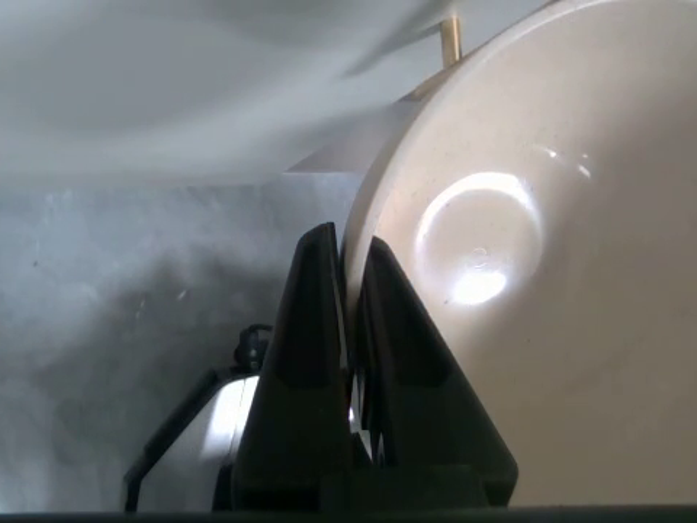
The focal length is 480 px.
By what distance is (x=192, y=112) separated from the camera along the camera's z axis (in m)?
0.321

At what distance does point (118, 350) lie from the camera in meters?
0.683

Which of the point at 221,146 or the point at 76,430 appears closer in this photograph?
the point at 221,146

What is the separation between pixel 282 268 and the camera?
80.1 centimetres

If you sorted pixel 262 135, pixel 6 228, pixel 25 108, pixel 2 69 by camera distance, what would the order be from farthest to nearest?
pixel 6 228 > pixel 262 135 > pixel 25 108 > pixel 2 69

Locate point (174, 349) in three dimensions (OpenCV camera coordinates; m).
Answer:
(-0.275, 0.139, 0.722)

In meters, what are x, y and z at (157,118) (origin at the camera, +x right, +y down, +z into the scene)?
(-0.135, -0.101, 0.322)

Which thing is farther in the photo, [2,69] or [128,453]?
[128,453]

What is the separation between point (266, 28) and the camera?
219mm

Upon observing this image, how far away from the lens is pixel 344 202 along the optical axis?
85.9 centimetres

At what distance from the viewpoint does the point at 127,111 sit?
0.977 ft

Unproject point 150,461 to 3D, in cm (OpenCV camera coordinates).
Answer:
(-22.5, 22.6, 51.1)

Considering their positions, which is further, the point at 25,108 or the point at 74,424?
the point at 74,424

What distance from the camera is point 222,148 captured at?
436 millimetres

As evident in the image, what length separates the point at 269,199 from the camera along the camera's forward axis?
0.785m

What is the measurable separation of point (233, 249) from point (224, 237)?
0.024m

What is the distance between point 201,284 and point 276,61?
1.763 feet

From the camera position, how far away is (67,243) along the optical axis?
0.641m

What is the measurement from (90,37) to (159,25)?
3.1 cm

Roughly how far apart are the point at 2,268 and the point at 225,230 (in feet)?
1.044

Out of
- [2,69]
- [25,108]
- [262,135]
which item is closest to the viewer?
[2,69]

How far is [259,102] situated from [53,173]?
0.945 feet

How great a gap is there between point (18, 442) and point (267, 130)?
59.7 cm
